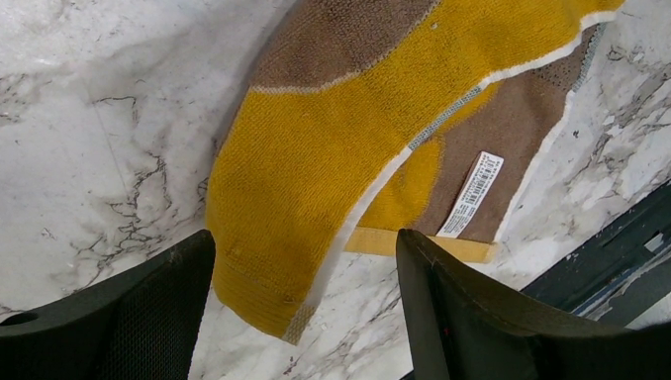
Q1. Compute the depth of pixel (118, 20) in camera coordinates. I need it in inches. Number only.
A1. 6.0

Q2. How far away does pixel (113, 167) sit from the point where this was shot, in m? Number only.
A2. 0.174

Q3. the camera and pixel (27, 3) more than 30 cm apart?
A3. No.

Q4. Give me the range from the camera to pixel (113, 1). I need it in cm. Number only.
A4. 14.9

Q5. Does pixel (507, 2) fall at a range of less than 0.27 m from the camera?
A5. Yes.

